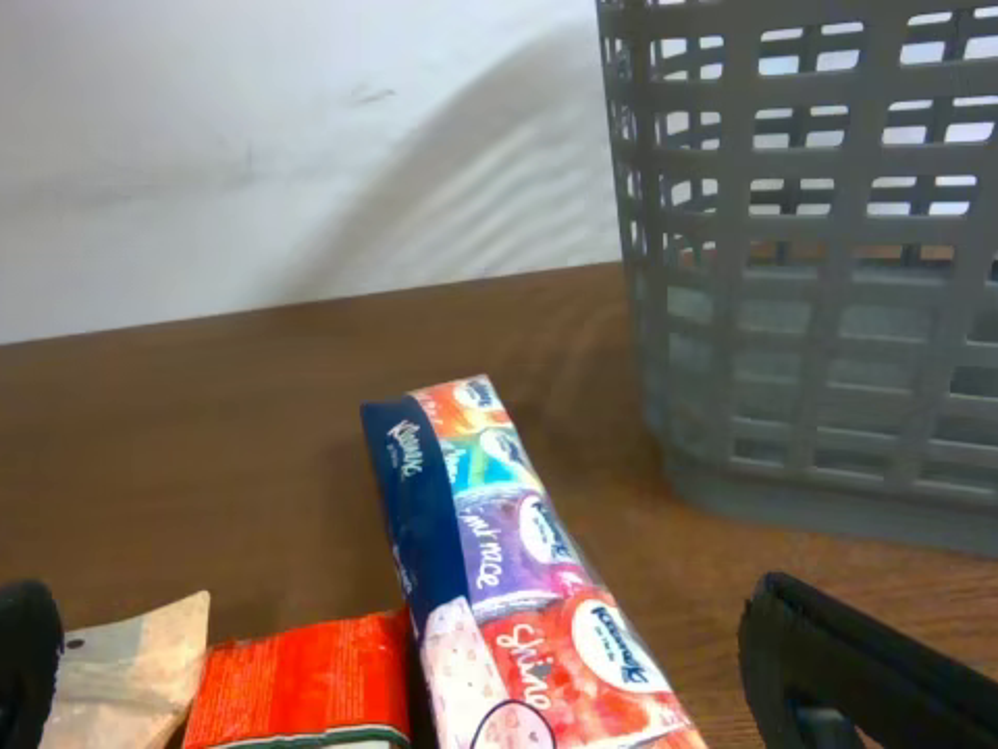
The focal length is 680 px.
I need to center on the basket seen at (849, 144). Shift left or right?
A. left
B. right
B.
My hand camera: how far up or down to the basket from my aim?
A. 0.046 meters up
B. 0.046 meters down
A.
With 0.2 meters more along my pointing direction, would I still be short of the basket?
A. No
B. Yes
A.
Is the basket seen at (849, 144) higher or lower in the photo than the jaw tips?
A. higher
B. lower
A.
